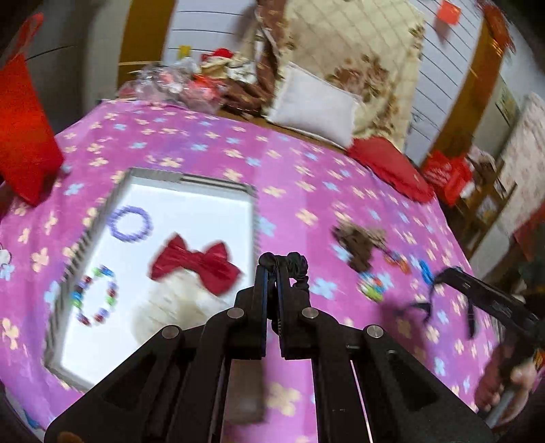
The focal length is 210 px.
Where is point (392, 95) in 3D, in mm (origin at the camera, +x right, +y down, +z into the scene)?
(618, -639, 773)

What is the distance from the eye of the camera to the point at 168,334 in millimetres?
63

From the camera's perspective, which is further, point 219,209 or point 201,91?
point 201,91

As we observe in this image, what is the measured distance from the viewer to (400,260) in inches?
14.95

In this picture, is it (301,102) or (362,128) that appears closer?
(301,102)

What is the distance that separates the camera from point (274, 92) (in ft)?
2.672

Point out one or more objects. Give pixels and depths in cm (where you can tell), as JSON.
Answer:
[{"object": "red bow", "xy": [194, 261], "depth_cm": 23.0}, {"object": "black scrunchie", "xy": [289, 262], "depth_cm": 12.9}, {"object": "multicoloured bracelet", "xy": [371, 286]}, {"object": "purple bracelet", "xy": [131, 223]}, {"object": "striped box", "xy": [190, 179], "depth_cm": 31.9}, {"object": "beaded bracelet", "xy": [93, 296]}]

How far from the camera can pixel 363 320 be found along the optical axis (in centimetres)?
25.9

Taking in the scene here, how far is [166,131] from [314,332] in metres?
0.574

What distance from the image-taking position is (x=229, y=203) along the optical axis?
0.344 m

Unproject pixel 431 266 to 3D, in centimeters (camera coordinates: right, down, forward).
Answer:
(40.9, 10.9, 40.6)

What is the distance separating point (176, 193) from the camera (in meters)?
0.325

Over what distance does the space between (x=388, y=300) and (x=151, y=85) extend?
946 mm

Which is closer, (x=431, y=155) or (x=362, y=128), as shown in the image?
(x=362, y=128)

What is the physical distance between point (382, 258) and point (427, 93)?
1.221 metres

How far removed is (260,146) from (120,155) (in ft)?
1.181

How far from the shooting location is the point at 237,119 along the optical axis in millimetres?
761

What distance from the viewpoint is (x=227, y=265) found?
0.236 metres
